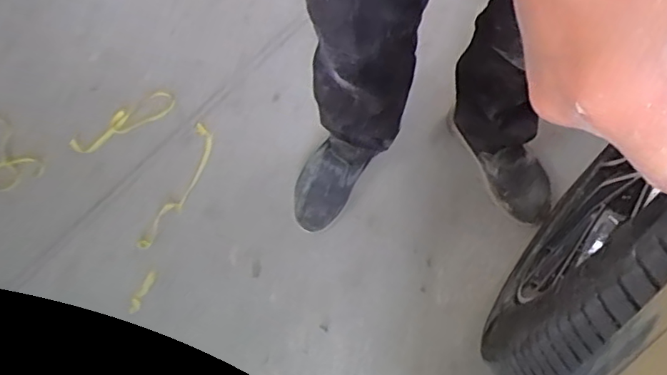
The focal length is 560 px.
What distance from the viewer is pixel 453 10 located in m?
1.074

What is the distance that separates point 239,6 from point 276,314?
67.2cm

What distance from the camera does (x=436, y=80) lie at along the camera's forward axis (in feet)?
3.527

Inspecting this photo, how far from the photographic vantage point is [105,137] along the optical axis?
111.2cm

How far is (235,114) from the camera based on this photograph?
1.122 m

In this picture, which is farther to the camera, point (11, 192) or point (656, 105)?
point (11, 192)

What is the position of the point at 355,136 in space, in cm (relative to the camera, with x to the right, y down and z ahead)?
(3.6, -8.5, 92.8)

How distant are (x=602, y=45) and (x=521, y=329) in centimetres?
45.0

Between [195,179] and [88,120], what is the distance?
25.2cm

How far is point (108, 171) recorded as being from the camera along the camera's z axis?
1.076 meters

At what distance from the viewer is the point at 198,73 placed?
3.795 ft

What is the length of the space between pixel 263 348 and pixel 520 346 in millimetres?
540

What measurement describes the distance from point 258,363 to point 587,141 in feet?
2.282

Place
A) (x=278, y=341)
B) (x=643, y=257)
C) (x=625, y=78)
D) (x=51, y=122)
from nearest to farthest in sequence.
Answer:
(x=625, y=78)
(x=643, y=257)
(x=278, y=341)
(x=51, y=122)

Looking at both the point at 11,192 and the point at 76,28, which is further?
the point at 76,28

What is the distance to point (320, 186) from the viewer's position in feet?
3.309

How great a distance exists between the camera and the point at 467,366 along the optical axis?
94.9 centimetres

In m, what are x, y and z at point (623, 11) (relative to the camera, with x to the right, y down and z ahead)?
(0.078, -0.048, 0.150)

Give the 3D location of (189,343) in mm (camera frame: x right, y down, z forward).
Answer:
(-249, 271, 965)

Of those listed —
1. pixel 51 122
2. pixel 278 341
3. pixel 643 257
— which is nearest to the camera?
pixel 643 257

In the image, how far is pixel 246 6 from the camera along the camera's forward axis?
1216 millimetres

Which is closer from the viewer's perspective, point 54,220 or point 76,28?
point 54,220

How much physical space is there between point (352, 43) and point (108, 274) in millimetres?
641
